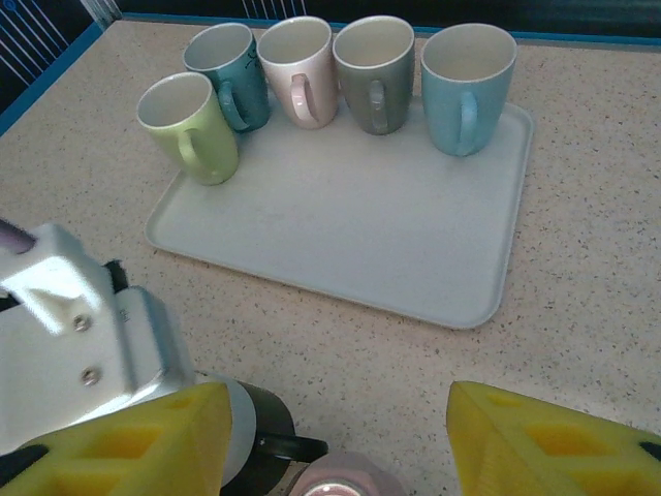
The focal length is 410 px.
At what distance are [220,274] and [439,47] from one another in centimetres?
30.7

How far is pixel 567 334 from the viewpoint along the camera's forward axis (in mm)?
323

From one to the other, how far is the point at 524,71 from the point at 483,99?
0.603 feet

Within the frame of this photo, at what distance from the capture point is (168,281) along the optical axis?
0.425 meters

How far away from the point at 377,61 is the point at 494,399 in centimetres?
41.6

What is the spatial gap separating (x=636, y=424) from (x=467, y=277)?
0.158 meters

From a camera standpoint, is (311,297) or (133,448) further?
(311,297)

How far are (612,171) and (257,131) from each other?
0.393 metres

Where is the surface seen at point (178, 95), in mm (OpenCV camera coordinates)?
(-165, -168, 432)

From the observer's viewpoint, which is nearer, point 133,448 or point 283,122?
point 133,448

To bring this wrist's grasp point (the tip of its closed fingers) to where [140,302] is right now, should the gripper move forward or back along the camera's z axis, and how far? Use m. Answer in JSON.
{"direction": "forward", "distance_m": 0.048}

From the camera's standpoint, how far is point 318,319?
37.1 cm

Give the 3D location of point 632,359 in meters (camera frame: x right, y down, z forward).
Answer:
(0.230, 0.082, 0.306)

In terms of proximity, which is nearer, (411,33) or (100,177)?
(411,33)

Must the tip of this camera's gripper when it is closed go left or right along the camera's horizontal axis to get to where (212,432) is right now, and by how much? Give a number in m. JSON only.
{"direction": "left", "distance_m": 0.026}

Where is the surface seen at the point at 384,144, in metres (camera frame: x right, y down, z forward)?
(0.060, -0.123, 0.459)

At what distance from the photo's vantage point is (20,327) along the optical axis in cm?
13.7

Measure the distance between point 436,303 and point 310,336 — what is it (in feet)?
0.379

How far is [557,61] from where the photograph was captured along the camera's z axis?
47.7 centimetres

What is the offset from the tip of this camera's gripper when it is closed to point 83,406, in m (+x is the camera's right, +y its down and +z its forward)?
(-0.077, 0.012, 0.029)

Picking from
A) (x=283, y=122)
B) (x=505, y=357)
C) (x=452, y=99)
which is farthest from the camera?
(x=283, y=122)

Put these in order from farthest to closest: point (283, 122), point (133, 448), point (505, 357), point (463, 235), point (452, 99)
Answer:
point (283, 122), point (463, 235), point (452, 99), point (505, 357), point (133, 448)

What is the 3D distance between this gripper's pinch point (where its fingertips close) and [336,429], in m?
0.252

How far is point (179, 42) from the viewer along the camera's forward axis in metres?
0.662

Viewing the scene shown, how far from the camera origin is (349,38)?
411 mm

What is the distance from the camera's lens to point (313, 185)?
44.8cm

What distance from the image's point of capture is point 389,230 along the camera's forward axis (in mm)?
401
